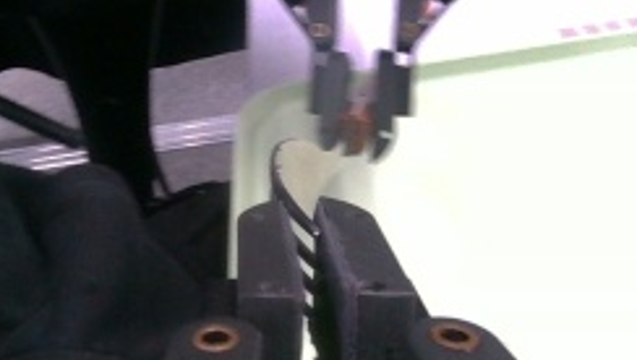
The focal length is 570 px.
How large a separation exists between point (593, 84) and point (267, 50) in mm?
207

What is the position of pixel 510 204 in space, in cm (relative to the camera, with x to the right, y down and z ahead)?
(9.0, 1.2, 28.3)

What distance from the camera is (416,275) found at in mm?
259

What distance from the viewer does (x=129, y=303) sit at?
0.818ft

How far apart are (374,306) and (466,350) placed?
0.043 ft

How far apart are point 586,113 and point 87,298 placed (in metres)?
0.271

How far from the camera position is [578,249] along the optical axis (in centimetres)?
26.1

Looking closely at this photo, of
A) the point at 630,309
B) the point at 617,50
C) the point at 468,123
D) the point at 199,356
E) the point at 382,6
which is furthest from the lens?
the point at 382,6

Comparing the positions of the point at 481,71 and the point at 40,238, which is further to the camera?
the point at 481,71

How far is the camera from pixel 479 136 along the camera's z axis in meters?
0.320

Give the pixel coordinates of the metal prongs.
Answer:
[298, 223]

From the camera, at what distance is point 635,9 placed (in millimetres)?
393

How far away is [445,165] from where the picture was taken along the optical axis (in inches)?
12.10

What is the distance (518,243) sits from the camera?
266 millimetres

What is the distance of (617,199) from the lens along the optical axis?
0.278 m

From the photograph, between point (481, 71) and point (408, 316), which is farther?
point (481, 71)

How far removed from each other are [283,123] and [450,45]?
0.126 meters

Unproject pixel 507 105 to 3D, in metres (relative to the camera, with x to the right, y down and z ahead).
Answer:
(0.104, -0.041, 0.335)
